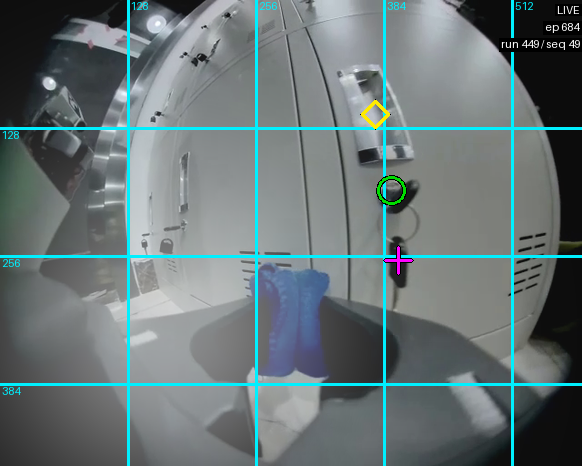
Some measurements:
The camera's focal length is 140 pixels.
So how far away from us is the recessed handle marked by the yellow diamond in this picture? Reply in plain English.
The camera depth at the recessed handle marked by the yellow diamond is 77 millimetres.

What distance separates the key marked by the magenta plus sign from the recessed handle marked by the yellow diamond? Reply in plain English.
Between the key marked by the magenta plus sign and the recessed handle marked by the yellow diamond, the distance is 107 millimetres.

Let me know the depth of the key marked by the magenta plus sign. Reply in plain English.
The estimated depth of the key marked by the magenta plus sign from the camera is 64 millimetres.

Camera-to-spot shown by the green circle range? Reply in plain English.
The distance from the camera to the spot shown by the green circle comes out to 80 millimetres.

